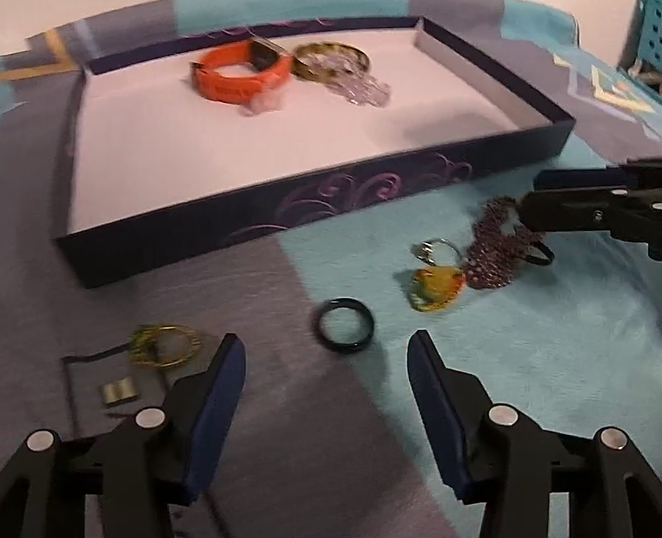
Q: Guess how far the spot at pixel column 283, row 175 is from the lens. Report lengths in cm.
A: Depth: 19.4 cm.
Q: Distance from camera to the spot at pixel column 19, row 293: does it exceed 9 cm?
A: Yes.
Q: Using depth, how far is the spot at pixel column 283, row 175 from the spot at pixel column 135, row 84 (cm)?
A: Roughly 15.5 cm in a straight line.
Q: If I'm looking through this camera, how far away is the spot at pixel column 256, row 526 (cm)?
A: It's about 10.1 cm away.
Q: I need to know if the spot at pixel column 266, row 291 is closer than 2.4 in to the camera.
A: No.
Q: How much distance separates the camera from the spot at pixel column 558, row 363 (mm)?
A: Around 142 mm.
